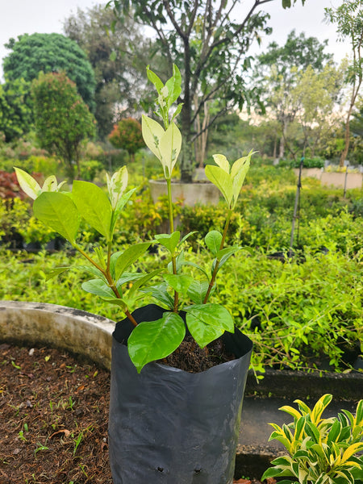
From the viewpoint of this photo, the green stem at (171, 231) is 49.4 cm away.
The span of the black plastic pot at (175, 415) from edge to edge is 15.8 cm.
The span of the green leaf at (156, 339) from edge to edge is 4.5 cm.
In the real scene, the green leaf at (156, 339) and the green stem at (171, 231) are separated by 12.6 cm, point to point.
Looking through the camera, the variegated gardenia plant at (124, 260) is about 47.2 cm away.
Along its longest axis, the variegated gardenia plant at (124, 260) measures 31.6 cm.
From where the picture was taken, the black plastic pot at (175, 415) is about 48.9 cm away.
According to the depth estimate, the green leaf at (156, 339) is 44.5 cm from the camera.
